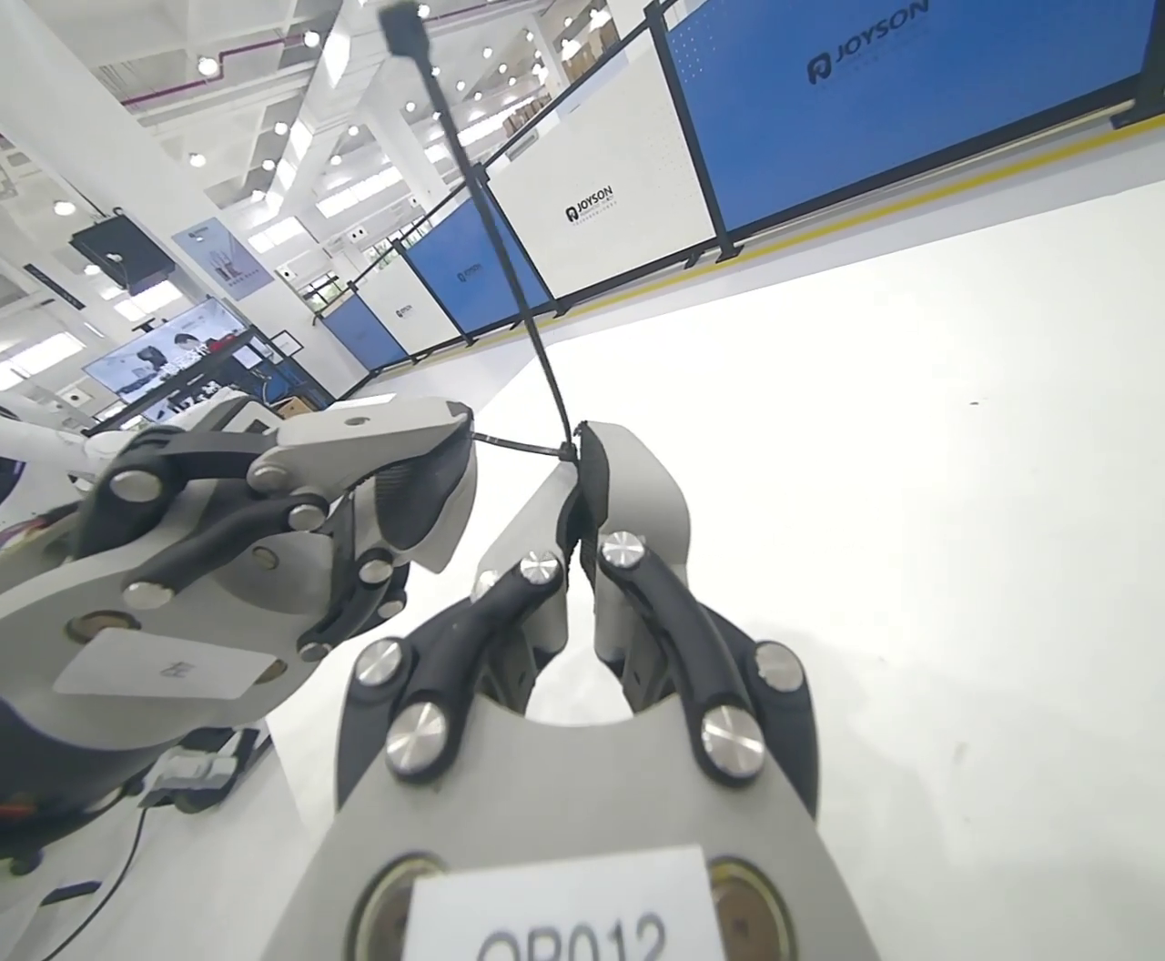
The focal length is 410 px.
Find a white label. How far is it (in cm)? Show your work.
Position in the image: (644, 905)
Endpoints: (411, 903), (712, 903)
Size in the image = 712 - 411 = 301 px
Physical size ≈ 3.2 cm
Depth = focal length × physical size / size in the image = 410 × 3.2 / 301 = 4.4 cm
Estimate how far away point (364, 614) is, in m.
0.120
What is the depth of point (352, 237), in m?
5.146
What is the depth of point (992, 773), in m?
0.129
